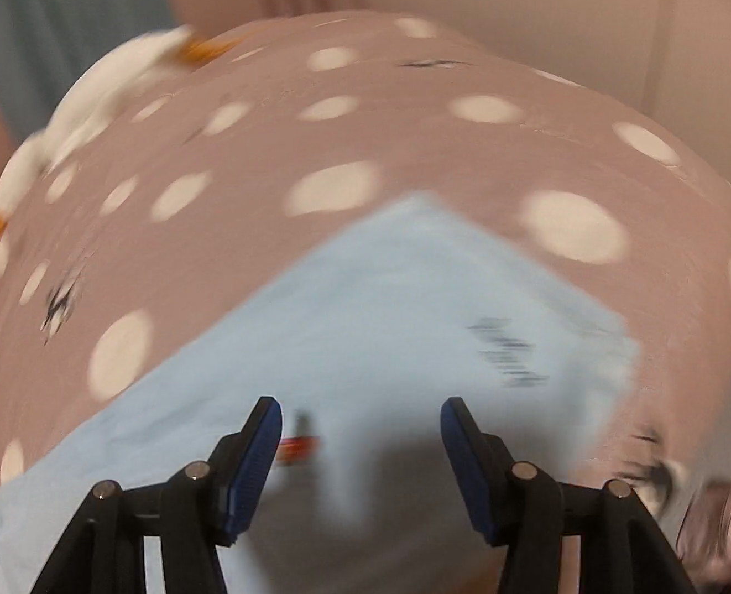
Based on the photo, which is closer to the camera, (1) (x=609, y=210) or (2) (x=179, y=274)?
(1) (x=609, y=210)

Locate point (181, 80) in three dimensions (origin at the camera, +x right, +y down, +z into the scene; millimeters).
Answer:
(-355, -430, 492)

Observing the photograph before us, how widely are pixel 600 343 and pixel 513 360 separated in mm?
51

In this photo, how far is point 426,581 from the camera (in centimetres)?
9.6

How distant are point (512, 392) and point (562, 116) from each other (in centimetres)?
31.1

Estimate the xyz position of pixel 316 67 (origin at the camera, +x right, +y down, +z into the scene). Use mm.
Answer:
(-80, -385, 469)

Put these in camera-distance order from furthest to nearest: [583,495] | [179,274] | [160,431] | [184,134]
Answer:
1. [184,134]
2. [179,274]
3. [160,431]
4. [583,495]

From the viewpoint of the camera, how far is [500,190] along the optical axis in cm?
22.0

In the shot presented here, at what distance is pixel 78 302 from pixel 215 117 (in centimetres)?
34.6

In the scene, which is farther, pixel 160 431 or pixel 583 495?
pixel 160 431

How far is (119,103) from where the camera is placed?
1.622 feet

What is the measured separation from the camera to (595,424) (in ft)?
0.393

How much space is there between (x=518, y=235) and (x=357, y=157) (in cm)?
15.8

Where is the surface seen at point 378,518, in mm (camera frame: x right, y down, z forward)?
(5, 89, 116)

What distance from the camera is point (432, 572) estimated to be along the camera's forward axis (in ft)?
0.322

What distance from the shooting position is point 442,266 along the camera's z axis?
0.607 ft

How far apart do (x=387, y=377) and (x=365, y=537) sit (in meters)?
0.073

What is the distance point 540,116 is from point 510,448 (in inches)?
12.74

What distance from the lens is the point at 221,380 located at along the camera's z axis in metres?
0.169

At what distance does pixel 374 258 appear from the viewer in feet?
0.643

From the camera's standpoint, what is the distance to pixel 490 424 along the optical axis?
13.1 centimetres

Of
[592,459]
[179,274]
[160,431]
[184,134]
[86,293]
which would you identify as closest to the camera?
[592,459]

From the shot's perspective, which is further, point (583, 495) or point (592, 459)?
point (592, 459)
